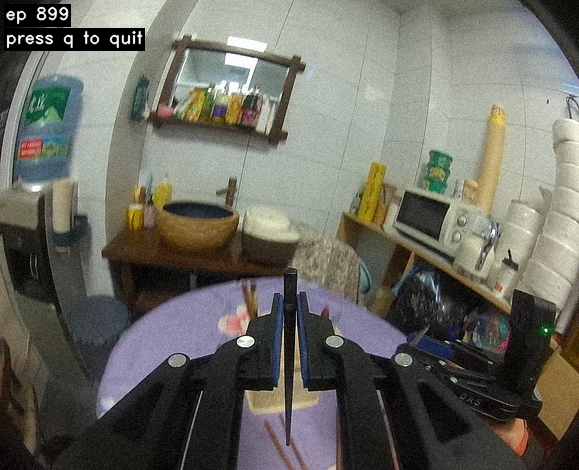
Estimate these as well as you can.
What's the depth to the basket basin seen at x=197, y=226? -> 77.8 centimetres.
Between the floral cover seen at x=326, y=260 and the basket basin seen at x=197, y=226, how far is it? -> 54.7 centimetres.
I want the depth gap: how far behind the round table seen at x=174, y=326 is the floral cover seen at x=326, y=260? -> 50.9 centimetres.
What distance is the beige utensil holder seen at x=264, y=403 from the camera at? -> 29.7 centimetres.
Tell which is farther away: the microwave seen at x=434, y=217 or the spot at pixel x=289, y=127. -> The spot at pixel x=289, y=127.
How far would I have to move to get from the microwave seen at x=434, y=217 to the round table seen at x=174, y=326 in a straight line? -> 109.1 centimetres.
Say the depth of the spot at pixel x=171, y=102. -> 89.5 centimetres.
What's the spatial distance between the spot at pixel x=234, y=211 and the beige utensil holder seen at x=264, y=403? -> 86.0 centimetres.
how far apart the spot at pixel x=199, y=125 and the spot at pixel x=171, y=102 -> 25.2 centimetres.
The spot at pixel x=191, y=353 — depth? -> 38.7 centimetres.
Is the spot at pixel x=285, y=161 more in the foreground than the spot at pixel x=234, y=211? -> No.
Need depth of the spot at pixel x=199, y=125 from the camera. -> 93.8 centimetres.
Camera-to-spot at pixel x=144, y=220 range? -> 94.3 centimetres.
